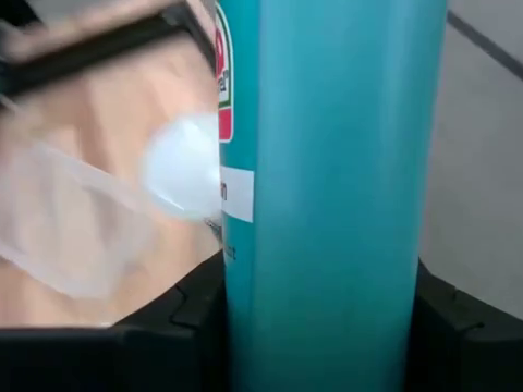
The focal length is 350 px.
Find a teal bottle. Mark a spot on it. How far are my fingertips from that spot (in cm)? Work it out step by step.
Where the fingertips would meet: pixel (306, 257), depth ≈ 10.9 cm
Teal bottle: pixel (328, 65), depth ≈ 5.7 cm
Forward = object depth − fingertip depth = 5.7 − 10.9 = -5.2 cm
Right of the fingertips ≈ -0.1 cm
Down from the fingertips ≈ -4.0 cm
Total distance = √(forward² + right² + down²) = √((-5.2)² + (-0.1)² + (-4.0)²) = 6.6 cm
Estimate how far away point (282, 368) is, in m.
0.07
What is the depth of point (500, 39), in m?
1.79
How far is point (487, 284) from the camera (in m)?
1.19
